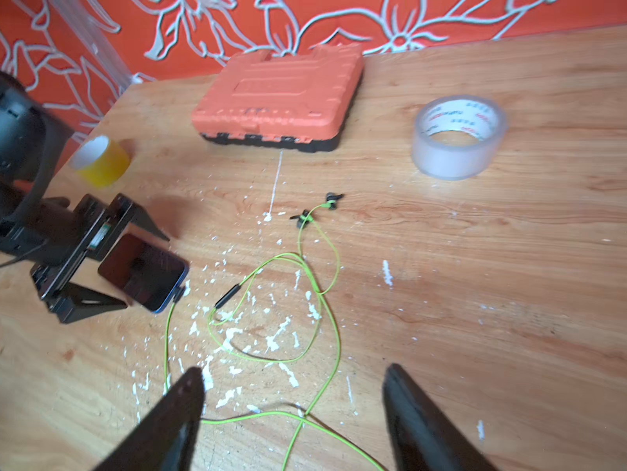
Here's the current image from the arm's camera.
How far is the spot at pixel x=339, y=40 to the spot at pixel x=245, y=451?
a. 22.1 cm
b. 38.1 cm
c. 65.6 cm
c.
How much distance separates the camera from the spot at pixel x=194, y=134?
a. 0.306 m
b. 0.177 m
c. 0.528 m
c.
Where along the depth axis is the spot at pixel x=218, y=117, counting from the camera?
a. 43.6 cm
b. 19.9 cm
a.
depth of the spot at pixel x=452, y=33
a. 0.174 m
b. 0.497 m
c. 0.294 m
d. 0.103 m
b.
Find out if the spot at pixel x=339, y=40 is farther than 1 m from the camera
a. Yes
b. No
b.
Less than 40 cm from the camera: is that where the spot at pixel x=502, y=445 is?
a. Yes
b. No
a.
